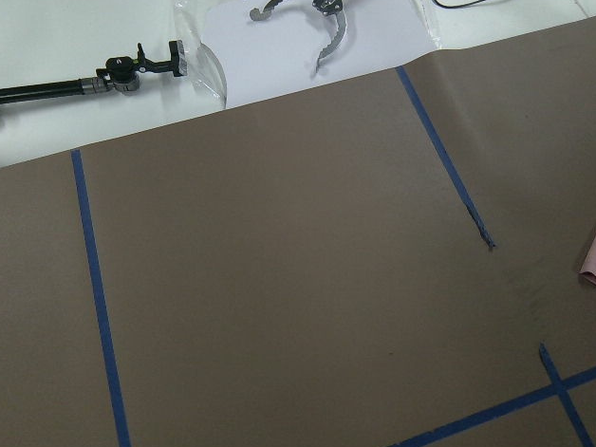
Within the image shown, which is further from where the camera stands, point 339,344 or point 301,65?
point 301,65

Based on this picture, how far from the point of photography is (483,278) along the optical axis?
0.462 m

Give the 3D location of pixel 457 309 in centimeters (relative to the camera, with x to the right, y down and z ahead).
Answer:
(16.3, 8.8, 44.9)

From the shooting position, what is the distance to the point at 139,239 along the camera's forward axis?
468 mm

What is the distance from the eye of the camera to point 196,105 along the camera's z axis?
2.114 feet

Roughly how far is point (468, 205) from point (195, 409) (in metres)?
0.355

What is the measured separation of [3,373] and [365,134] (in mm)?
450

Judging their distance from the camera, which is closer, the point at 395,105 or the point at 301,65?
the point at 395,105

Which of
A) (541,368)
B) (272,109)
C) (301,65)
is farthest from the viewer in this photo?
(301,65)

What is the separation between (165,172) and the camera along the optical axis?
497 millimetres

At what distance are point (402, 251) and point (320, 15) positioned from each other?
44.3cm

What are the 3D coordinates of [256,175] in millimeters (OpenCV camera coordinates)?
(-47, -55, 500)

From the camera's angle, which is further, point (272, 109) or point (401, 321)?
point (272, 109)

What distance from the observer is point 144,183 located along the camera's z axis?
49.2 cm

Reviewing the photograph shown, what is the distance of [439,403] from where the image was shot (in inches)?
16.34

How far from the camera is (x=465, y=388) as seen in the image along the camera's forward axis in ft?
1.380

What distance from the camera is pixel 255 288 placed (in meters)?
0.452

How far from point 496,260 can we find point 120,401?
402mm

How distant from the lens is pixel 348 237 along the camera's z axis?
0.475 metres

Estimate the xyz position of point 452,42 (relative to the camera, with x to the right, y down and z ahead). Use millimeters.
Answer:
(248, -292, 714)

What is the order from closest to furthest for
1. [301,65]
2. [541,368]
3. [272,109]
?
1. [541,368]
2. [272,109]
3. [301,65]

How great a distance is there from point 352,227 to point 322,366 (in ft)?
0.489

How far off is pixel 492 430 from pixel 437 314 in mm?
114
